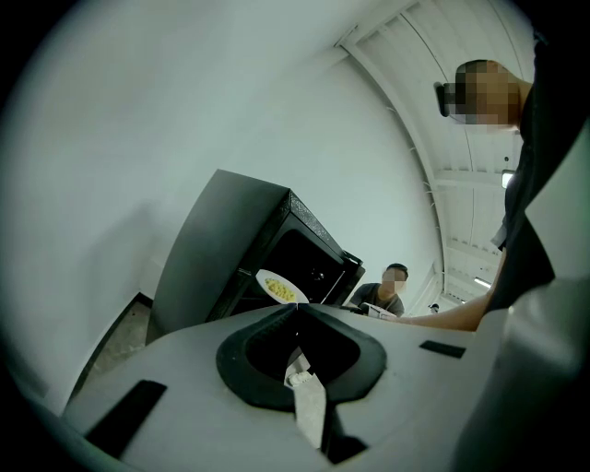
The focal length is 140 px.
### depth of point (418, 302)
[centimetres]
~252 cm

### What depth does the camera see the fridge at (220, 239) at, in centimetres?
~22 cm

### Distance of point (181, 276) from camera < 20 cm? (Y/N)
N

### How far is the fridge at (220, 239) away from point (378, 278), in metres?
~1.87 m

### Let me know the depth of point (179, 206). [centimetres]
~65 cm

